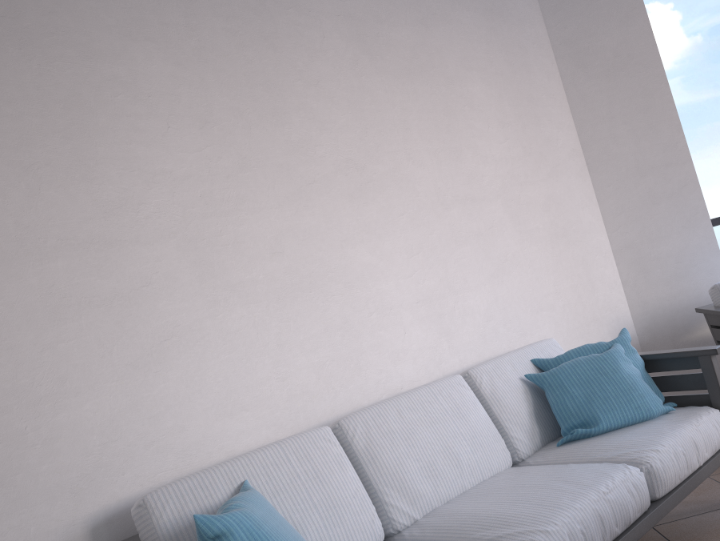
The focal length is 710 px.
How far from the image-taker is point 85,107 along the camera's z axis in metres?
2.15

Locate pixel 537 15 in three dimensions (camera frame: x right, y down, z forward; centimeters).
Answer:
(103, -148, 413)

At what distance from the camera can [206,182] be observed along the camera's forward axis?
7.77ft

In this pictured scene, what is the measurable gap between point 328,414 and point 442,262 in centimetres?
92

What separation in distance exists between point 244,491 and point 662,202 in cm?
318

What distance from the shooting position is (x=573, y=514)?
1934 mm

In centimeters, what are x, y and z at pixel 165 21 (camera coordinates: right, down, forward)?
(-66, -84, 242)

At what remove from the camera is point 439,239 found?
10.1ft

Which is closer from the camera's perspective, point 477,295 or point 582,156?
point 477,295

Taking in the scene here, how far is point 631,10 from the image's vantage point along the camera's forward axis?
414cm

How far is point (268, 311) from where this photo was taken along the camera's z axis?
7.91 ft

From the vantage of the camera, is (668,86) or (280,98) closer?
(280,98)

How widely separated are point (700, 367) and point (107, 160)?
2302 millimetres

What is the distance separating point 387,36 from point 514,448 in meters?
1.85

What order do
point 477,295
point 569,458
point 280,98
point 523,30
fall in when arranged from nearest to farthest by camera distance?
point 569,458, point 280,98, point 477,295, point 523,30

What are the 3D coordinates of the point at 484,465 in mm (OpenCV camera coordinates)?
(434, 678, 2458)

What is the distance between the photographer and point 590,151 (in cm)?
410

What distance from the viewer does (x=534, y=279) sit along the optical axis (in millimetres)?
3479

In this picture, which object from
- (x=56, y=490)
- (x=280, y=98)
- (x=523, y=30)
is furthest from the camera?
(x=523, y=30)

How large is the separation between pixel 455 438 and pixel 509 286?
1.09 meters

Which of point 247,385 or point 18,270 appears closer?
point 18,270

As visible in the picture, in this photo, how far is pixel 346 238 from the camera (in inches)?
107

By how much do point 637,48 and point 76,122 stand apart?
328 cm
